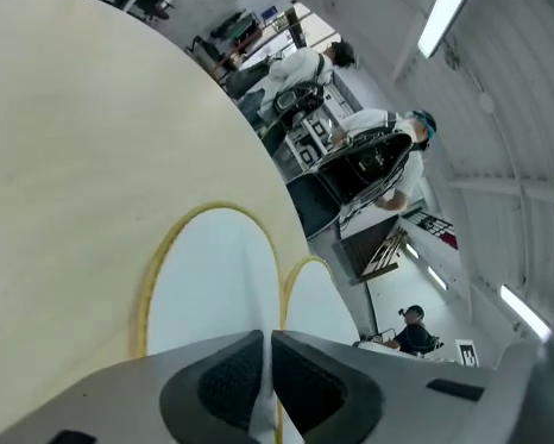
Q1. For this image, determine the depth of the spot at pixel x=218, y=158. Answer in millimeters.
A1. 281 mm

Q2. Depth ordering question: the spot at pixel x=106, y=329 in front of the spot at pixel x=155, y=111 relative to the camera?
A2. yes

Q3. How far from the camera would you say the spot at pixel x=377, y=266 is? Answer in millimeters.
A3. 5380 mm

